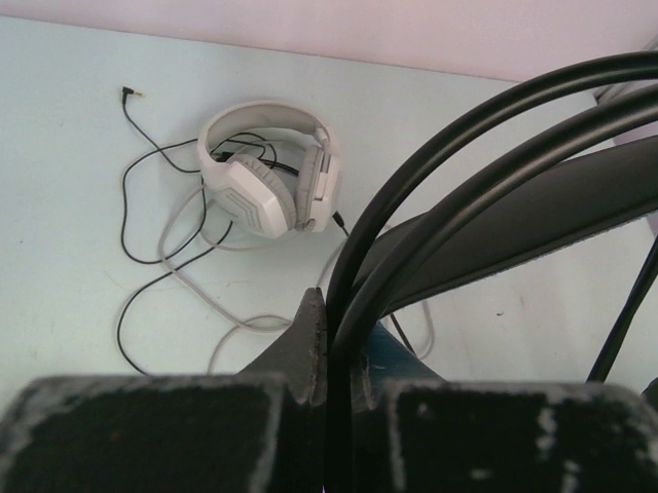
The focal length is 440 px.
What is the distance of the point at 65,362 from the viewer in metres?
0.47

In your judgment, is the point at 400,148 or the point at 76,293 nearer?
the point at 76,293

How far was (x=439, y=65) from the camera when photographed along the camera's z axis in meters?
0.78

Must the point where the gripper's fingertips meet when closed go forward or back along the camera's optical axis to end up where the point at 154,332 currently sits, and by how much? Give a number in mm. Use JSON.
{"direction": "forward", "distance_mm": 352}

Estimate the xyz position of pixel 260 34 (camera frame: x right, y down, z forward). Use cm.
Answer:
(-10.6, -33.0, 69.0)

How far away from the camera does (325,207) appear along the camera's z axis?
1.687 feet

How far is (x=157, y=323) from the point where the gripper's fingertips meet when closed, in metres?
0.41

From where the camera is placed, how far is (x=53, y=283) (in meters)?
0.50

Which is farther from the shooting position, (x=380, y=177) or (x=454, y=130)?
(x=380, y=177)

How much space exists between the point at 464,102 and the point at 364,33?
21.4cm

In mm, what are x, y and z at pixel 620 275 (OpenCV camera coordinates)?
(479, 48, 701)

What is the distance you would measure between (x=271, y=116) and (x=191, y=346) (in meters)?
0.31

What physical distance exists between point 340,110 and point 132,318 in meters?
0.43

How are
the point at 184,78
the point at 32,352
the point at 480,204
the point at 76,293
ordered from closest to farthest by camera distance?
the point at 480,204 → the point at 32,352 → the point at 76,293 → the point at 184,78

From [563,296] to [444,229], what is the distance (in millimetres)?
668

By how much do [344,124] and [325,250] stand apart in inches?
8.59

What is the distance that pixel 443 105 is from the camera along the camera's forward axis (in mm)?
758

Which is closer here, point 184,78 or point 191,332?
point 191,332

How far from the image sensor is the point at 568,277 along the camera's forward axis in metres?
0.67

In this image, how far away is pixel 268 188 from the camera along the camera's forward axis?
1.673 ft

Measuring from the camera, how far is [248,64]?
2.258 ft

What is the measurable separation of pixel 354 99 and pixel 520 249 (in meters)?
0.67

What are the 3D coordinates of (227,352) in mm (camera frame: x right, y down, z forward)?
(-115, 122, 510)

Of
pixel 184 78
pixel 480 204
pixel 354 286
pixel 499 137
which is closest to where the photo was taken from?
pixel 480 204

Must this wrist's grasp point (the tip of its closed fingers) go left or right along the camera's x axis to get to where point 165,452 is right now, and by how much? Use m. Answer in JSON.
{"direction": "left", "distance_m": 0.016}

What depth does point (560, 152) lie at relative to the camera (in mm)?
78

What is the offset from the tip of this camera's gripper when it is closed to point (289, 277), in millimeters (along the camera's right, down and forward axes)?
(-53, 22, 415)
